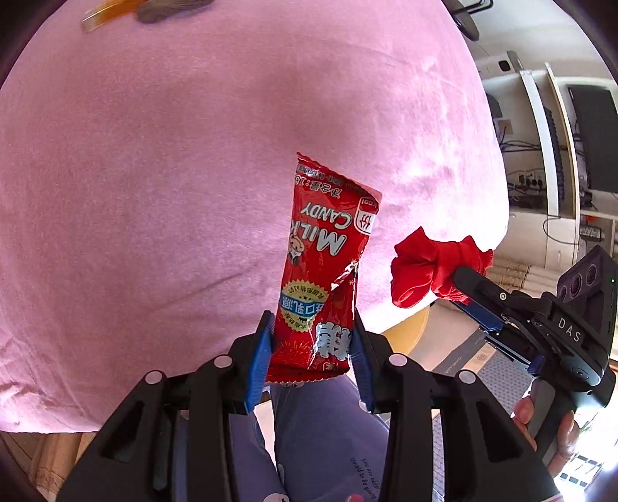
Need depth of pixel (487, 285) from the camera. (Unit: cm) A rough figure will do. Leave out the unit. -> 14
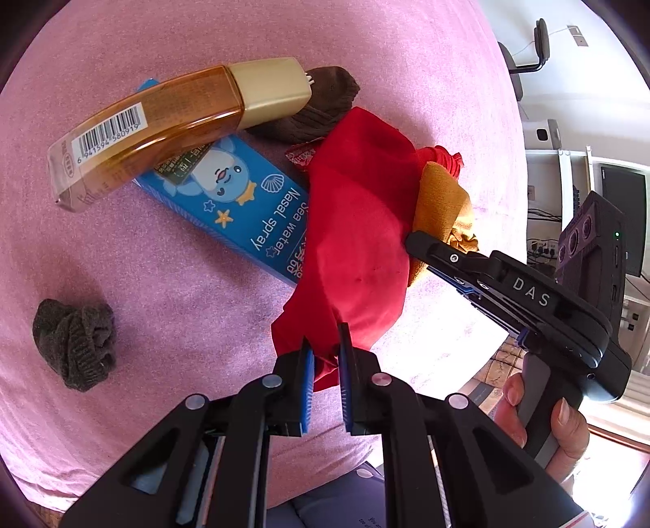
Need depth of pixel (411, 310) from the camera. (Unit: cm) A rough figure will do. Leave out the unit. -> 25
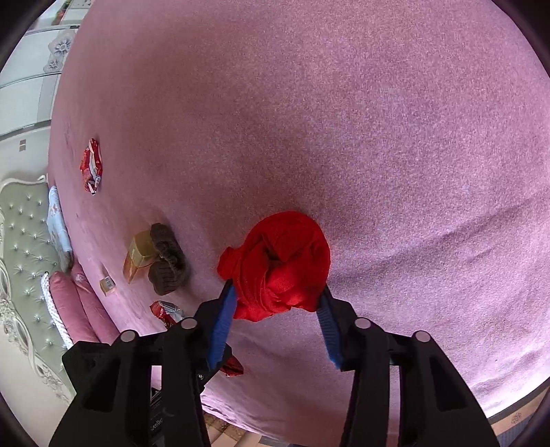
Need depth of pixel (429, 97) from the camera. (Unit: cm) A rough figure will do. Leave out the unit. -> 7
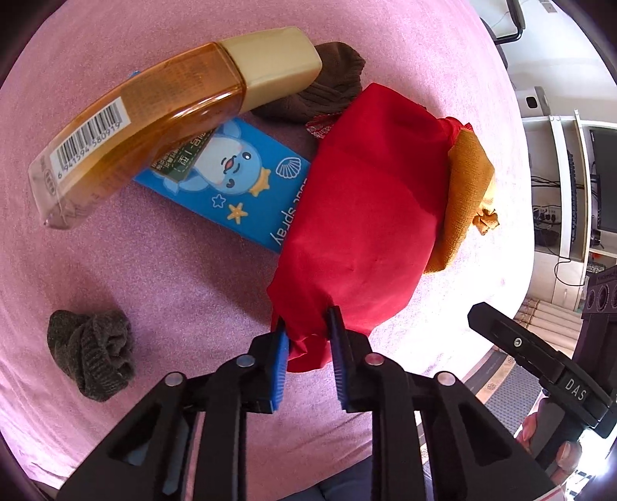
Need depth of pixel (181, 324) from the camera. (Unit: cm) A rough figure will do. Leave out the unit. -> 13
